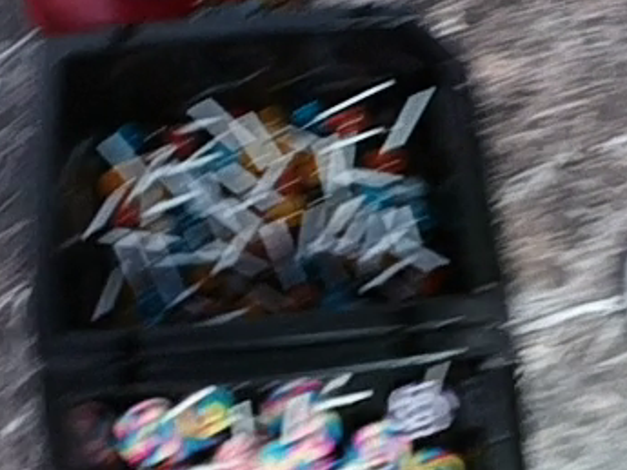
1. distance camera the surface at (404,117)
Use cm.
Its depth is about 27.7 centimetres.
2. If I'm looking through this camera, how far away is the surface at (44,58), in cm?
21.4 centimetres, roughly.
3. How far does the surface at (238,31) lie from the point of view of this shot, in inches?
Roughly 8.7 inches from the viewpoint.
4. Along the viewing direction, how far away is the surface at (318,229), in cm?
That's 26.4 centimetres.
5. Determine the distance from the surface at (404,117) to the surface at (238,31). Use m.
~0.091 metres
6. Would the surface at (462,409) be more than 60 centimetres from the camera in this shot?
No.
